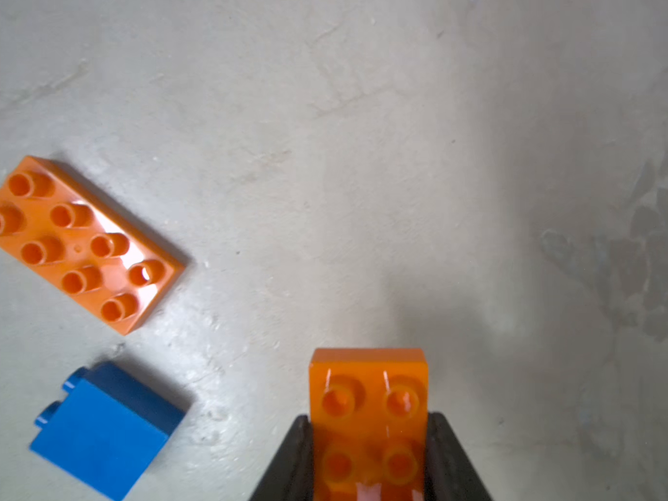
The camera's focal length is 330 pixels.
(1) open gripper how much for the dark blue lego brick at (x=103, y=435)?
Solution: 3.9cm
